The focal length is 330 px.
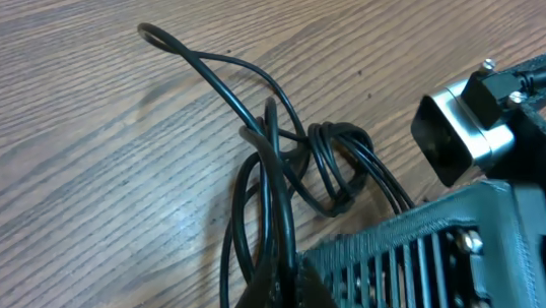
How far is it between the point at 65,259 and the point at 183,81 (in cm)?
15.2

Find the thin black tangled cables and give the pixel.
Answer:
(312, 167)

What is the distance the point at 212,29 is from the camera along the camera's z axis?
0.299m

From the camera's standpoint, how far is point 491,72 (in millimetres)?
140

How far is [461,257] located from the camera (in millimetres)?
98

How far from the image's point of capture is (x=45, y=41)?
26.0 cm

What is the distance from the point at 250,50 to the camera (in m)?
0.301

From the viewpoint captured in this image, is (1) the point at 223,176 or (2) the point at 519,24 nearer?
(1) the point at 223,176

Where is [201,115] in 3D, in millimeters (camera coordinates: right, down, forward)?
(-57, -31, 270)

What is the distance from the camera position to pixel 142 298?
0.220 meters

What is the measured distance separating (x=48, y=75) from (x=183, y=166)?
119 millimetres

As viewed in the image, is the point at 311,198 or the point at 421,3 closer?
the point at 311,198

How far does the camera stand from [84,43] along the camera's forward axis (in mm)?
267

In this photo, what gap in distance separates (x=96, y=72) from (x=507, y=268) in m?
0.282

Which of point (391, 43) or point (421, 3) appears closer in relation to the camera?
point (391, 43)

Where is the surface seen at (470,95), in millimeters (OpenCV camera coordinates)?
(88, -26, 141)

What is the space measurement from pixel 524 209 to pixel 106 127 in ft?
0.835

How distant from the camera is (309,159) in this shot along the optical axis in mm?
276
